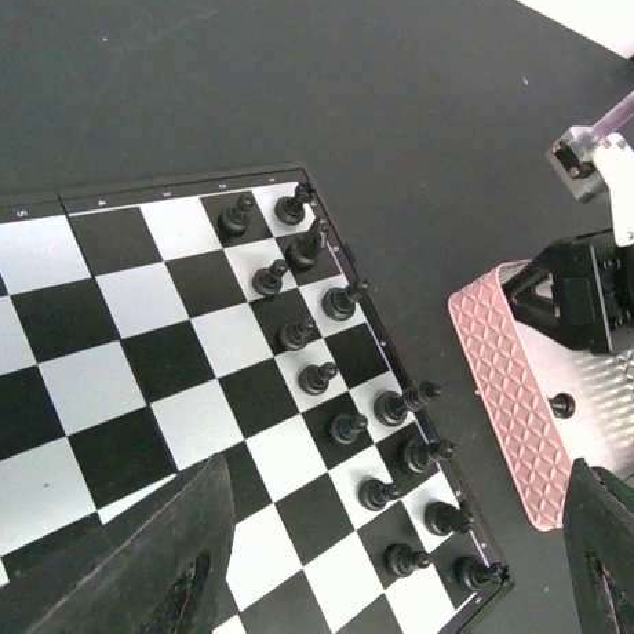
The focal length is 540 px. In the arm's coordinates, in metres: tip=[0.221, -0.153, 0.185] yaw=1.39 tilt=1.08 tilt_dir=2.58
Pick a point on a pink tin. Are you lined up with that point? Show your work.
Pink tin: at (499, 386)
Spot straight below the gripper: (172, 554)
Error right in the picture ~ 0.181 m
Error up in the picture ~ 0.108 m
Picture right, in the arm's axes = (cos(yaw), sin(yaw)) = (cos(1.39), sin(1.39)) = (0.180, 0.984)
Picture up, in the arm's axes = (-sin(yaw), cos(yaw)) = (-0.984, 0.180)
Move = error right * picture right + error up * picture up = 0.181 * (0.180, 0.984) + 0.108 * (-0.984, 0.180) = (-0.074, 0.198) m
Target = tip + move = (0.221, -0.153) + (-0.074, 0.198) = (0.147, 0.045) m
Length of the move = sqrt((-0.074)**2 + 0.198**2) = 0.211 m
Lined up (within 0.02 m)? 0.211 >= 0.02, so no
